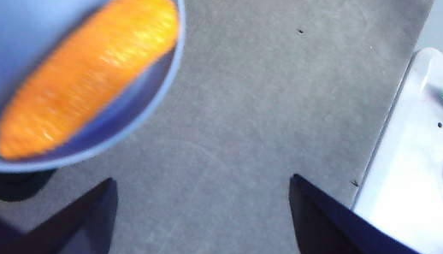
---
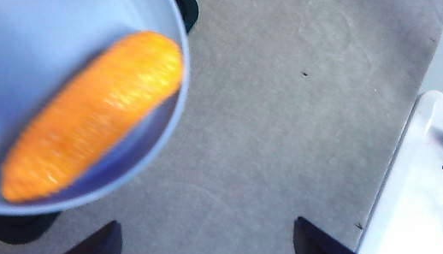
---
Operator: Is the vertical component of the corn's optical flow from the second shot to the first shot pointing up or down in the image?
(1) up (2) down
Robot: (1)
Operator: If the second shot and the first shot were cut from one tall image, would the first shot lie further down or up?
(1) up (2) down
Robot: (2)
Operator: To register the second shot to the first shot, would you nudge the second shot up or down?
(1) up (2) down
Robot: (1)
